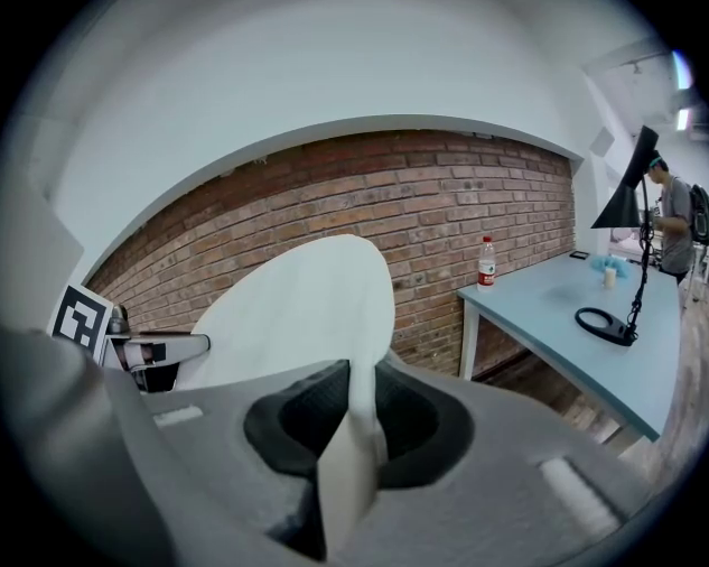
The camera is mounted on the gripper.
Distance of the spot at pixel (x=410, y=179) from the lens in centimetres? Use a full sentence.
The z-distance from the camera to the spot at pixel (x=410, y=179) is 54.6 cm.
Distance of the spot at pixel (x=408, y=163) from the lens in centimetres? Use a full sentence.
The z-distance from the camera to the spot at pixel (x=408, y=163) is 52.7 cm.
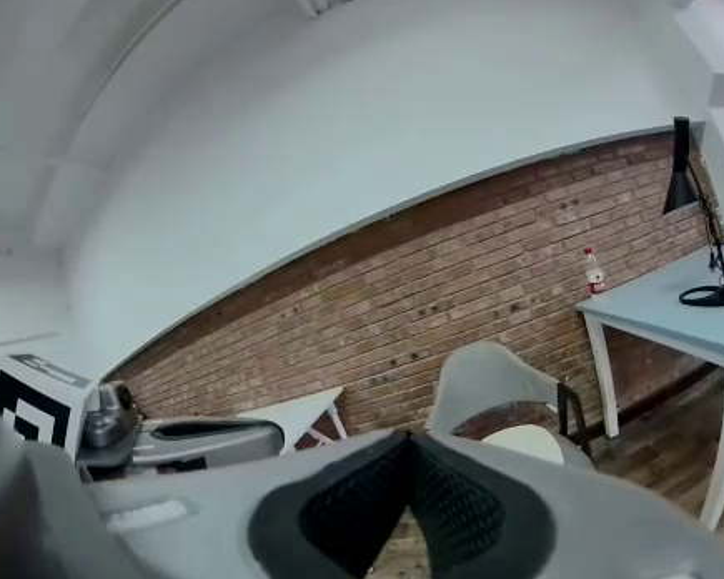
Distance of the spot at pixel (x=581, y=255) from the lens in centimetres? Use a full sentence.
The z-distance from the camera to the spot at pixel (x=581, y=255) is 85.7 cm.
Distance of the spot at pixel (x=368, y=188) from the lens in centimetres? Use a full sentence.
The z-distance from the camera to the spot at pixel (x=368, y=188) is 100.8 cm.
